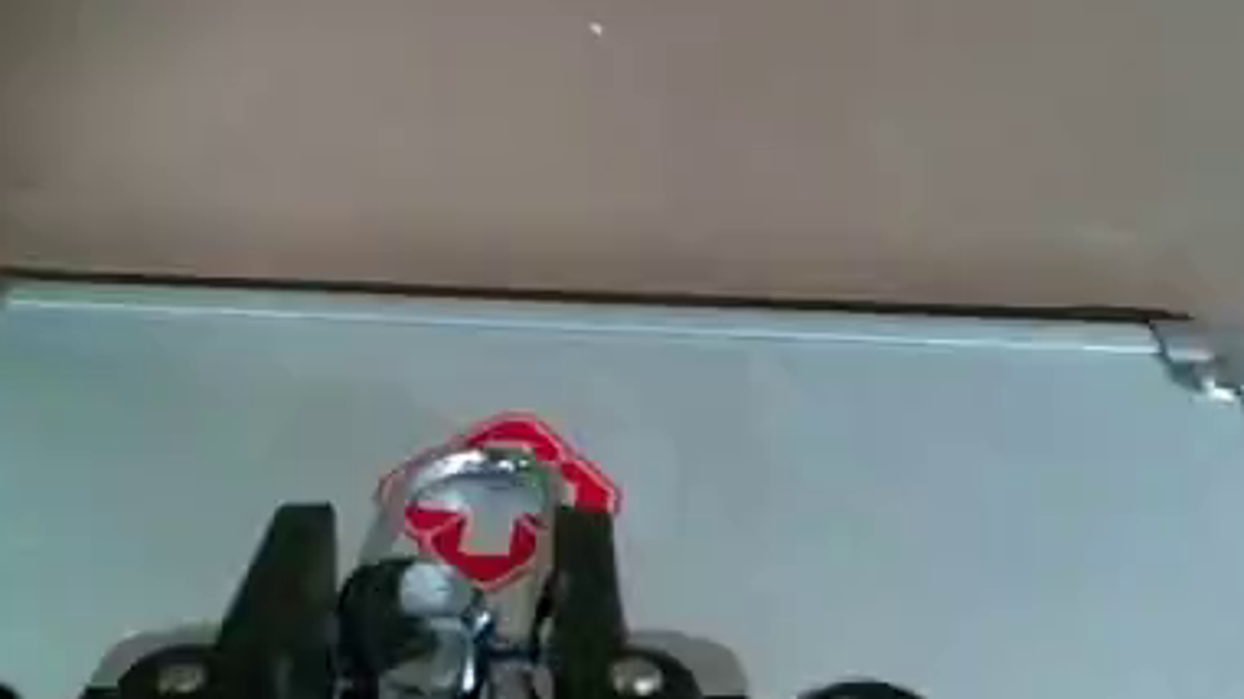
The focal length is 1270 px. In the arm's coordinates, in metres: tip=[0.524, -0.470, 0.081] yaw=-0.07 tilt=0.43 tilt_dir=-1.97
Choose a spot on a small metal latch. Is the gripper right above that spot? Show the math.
Small metal latch: at (1216, 360)
Where the gripper would land: (460, 529)
Gap right in the picture ≈ 0.109 m
Gap up in the picture ≈ -0.005 m (measured parallel to the ground, though from here the point appears above the landing spot)
Picture right, in the arm's axes = (cos(yaw), sin(yaw)) = (cos(-0.07), sin(-0.07)) = (0.998, -0.070)
Picture up, in the arm's axes = (-sin(yaw), cos(yaw)) = (0.070, 0.998)
Move = gap right × picture right + gap up × picture up = 0.109 × (0.998, -0.070) + (-0.005) × (0.070, 0.998) = (0.108, -0.013) m
New position = tip + move = (0.524, -0.470) + (0.108, -0.013) = (0.632, -0.483) m
Length of the move = √(0.108² + (-0.013)²) = 0.109 m
Lined up (within 0.02 m)? 0.109 ≥ 0.02, so no
